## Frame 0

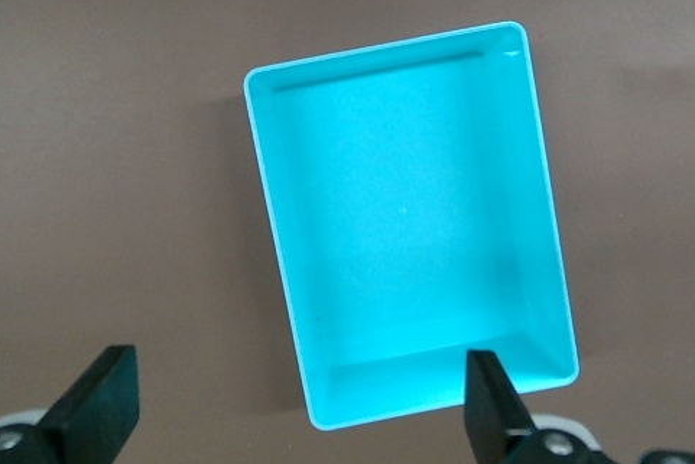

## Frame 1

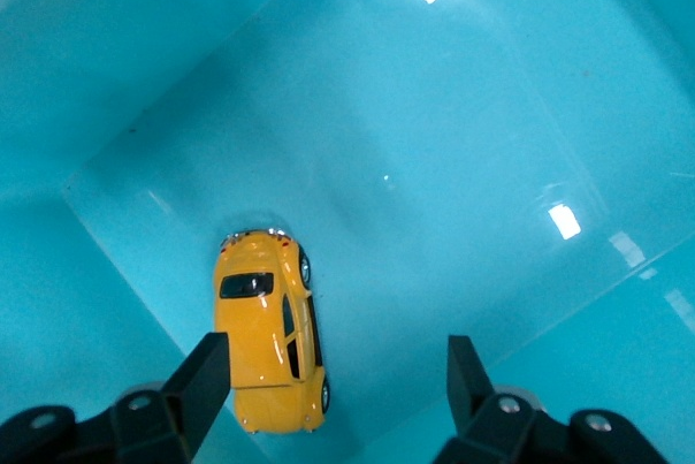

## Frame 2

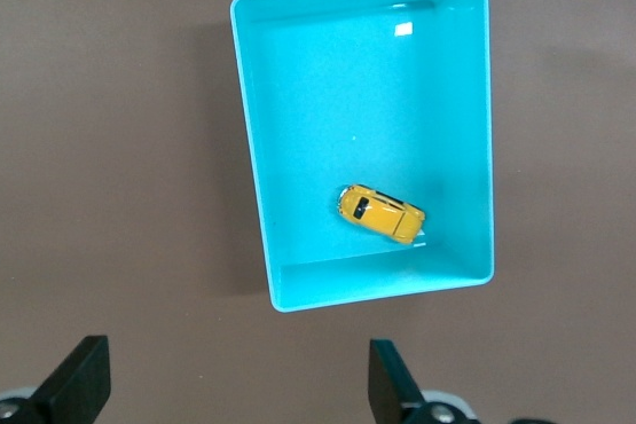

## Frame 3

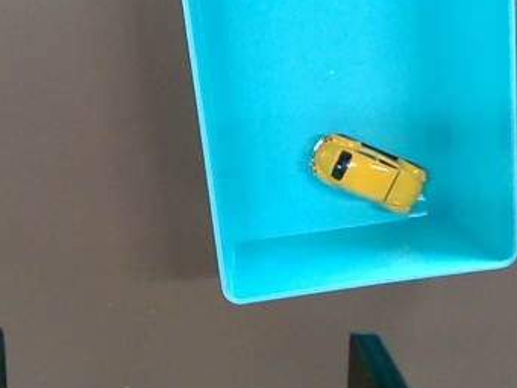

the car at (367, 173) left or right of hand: right
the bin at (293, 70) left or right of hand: right
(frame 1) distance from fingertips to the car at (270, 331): 0.057 m
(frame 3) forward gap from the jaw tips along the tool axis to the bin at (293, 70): 0.379 m
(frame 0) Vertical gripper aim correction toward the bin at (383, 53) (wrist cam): up
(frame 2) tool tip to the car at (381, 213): 0.385 m
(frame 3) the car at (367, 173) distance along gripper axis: 0.355 m
